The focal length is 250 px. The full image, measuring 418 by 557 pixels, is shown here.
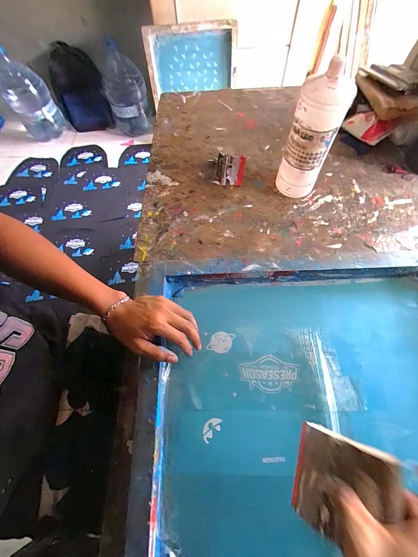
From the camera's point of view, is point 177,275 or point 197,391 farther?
point 177,275

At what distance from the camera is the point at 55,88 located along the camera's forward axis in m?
1.522

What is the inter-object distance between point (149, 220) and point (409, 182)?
0.587 meters

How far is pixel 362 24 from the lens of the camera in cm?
146.8

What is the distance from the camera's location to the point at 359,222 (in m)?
0.520

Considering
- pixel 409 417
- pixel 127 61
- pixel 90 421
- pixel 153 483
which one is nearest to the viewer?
pixel 153 483

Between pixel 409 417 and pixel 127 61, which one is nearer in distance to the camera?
pixel 409 417

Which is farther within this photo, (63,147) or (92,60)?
(63,147)

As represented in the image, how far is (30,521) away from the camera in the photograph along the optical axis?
1.258 ft

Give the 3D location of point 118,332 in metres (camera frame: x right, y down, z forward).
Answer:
(-0.132, 0.078, 0.363)

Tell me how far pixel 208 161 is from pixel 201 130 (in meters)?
0.128

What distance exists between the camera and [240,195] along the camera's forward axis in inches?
22.16

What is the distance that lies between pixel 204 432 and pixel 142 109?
179.3 centimetres

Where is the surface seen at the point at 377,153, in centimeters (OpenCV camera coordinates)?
(39.9, -29.6, 58.8)

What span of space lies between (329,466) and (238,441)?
0.144 meters

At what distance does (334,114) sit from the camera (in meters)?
0.392

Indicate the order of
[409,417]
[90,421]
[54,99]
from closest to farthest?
[409,417] → [90,421] → [54,99]

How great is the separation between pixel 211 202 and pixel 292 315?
0.303m

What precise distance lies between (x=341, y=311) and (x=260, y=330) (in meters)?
0.146

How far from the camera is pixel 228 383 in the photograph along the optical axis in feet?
1.281

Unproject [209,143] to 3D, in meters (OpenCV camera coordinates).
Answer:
(0.002, -0.356, 0.653)

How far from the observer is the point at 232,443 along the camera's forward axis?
1.172 feet

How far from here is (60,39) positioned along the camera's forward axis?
1.318 metres
